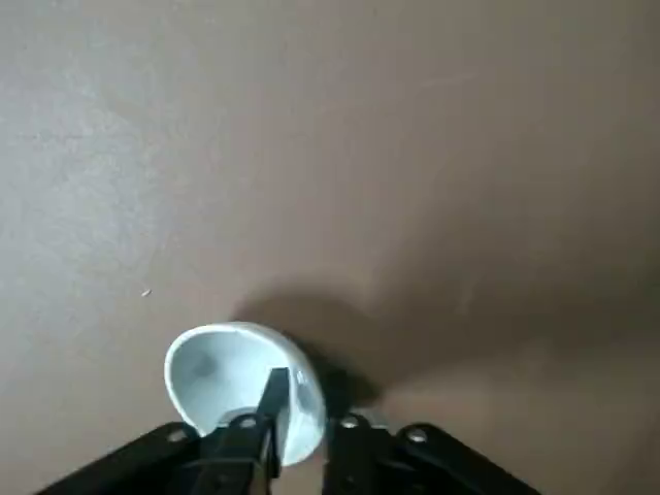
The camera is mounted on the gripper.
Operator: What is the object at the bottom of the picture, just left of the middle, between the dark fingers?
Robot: It looks like a white cup.
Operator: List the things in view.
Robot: White cup, black gripper fingers, brownish surface, tiny pale speck
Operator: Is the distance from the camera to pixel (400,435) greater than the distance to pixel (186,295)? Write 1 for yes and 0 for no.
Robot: 0
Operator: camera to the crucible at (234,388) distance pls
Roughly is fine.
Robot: 6 inches
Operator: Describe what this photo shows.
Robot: A black gripper reaches in from the bottom edge, with one finger inside the opening of a white cup and another beside its outer wall. The cup is tilted so its inside can be seen. The rest of the view is a plain brownish surface with soft shadows to the right and a tiny pale speck on the left.
